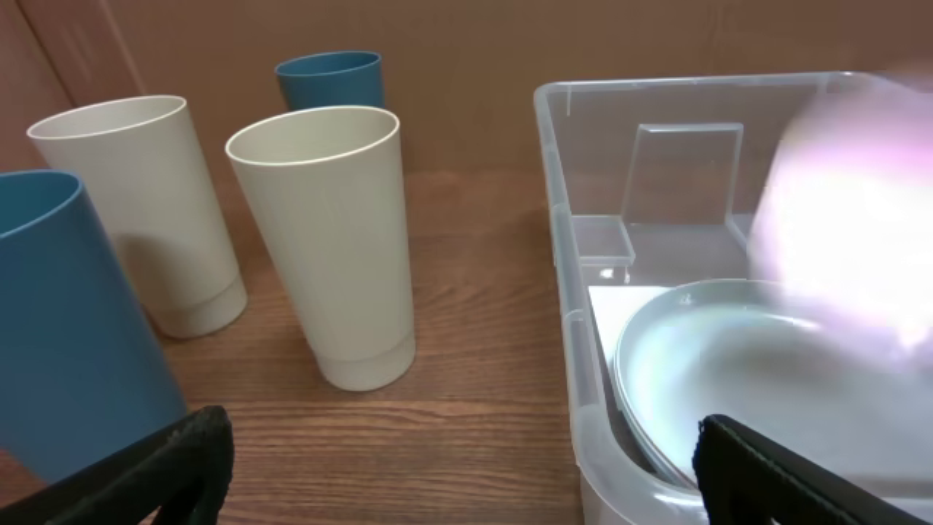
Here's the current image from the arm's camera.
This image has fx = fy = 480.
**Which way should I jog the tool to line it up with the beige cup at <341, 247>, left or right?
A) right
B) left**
B

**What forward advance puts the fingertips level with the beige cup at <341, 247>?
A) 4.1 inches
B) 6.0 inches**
B

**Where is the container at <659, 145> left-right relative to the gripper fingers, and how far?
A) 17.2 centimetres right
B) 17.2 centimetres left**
A

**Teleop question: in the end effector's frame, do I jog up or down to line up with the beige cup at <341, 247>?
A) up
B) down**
B

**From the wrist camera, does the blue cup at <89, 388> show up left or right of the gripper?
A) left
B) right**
A

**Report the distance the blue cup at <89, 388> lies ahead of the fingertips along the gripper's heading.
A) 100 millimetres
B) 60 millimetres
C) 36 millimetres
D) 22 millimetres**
A

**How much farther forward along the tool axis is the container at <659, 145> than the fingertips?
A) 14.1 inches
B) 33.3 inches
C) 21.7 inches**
A

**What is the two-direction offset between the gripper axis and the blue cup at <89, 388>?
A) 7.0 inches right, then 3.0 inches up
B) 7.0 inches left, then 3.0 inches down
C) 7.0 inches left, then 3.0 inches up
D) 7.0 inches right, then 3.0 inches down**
B

